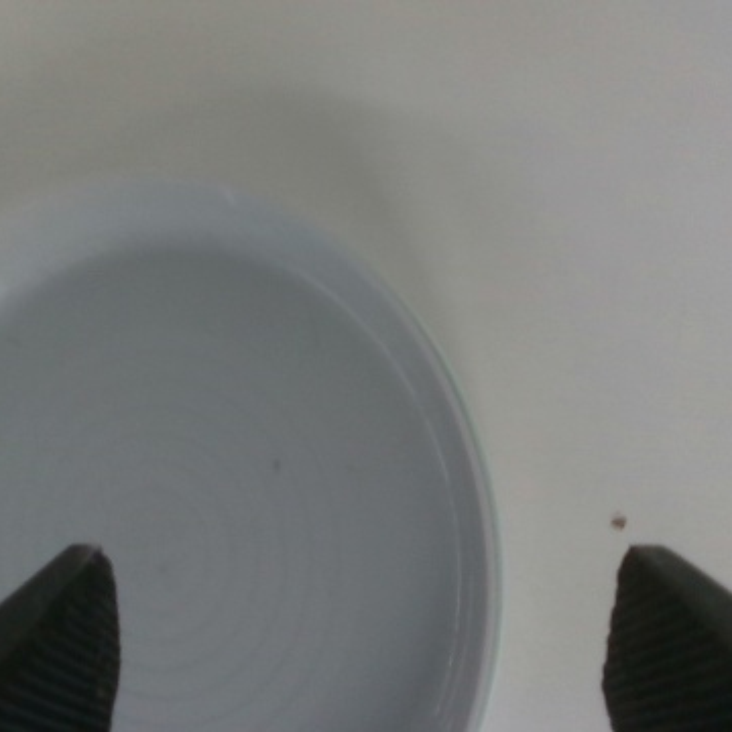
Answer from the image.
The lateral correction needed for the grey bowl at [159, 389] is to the left.
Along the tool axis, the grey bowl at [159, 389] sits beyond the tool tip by 13 centimeters.
